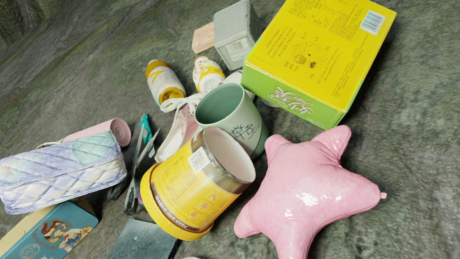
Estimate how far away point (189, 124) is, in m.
0.543
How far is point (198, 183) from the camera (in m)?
0.382
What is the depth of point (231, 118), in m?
0.465
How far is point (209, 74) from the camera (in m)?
0.658
